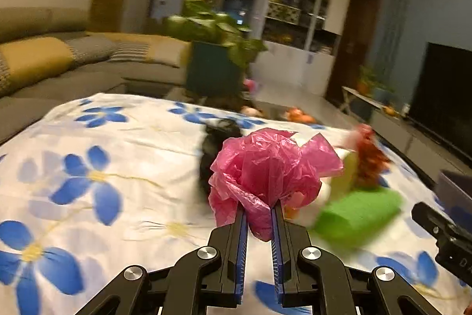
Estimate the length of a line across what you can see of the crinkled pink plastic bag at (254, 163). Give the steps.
Physical size ≈ 4.8 cm
Endpoints: (233, 138), (293, 207)
Size in the image = √((293 - 233)² + (207 - 138)²) = 91 px
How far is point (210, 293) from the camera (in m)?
0.062
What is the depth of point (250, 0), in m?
4.295
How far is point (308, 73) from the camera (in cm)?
458.3
